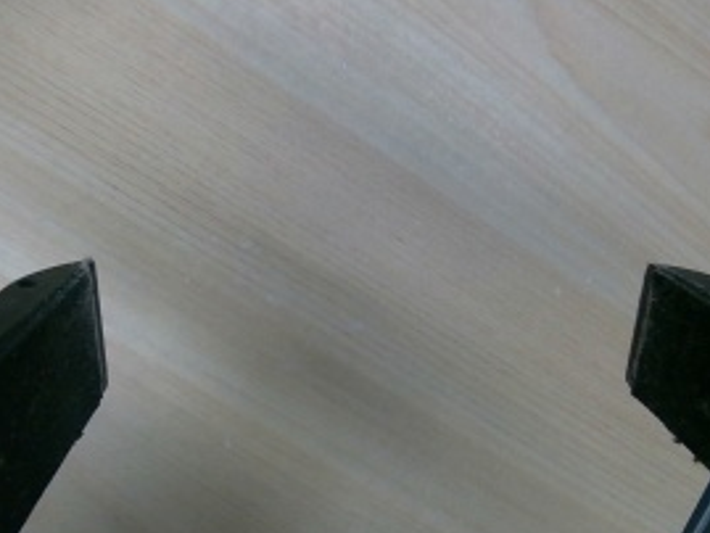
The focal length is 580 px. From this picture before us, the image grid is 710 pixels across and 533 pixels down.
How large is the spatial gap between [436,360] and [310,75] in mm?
88

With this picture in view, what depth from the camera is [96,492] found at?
0.15m

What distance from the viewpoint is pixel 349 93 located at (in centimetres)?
15.9

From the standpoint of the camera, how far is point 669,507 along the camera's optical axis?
18.6 centimetres

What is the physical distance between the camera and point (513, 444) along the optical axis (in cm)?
17.4

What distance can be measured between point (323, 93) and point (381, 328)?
0.222ft

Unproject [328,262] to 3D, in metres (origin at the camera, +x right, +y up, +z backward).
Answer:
(-0.008, 0.001, -0.160)

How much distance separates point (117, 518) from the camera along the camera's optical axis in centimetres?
15.2

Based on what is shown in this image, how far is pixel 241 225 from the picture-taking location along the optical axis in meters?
0.15

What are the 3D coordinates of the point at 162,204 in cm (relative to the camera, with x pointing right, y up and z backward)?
(-5.2, 1.7, -15.0)

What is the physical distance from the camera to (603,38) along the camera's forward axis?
17.4 cm

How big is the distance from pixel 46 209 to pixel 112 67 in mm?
41

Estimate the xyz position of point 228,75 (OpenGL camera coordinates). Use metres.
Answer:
(-0.034, 0.052, -0.152)

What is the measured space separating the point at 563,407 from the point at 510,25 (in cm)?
11.4

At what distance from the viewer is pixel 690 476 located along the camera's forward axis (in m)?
0.19

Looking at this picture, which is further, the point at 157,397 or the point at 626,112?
the point at 626,112

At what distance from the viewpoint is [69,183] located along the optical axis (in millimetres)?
144

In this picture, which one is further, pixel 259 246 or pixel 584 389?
pixel 584 389

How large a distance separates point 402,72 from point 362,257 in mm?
53

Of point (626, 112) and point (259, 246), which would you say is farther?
point (626, 112)

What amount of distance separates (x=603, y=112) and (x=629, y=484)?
0.11 meters
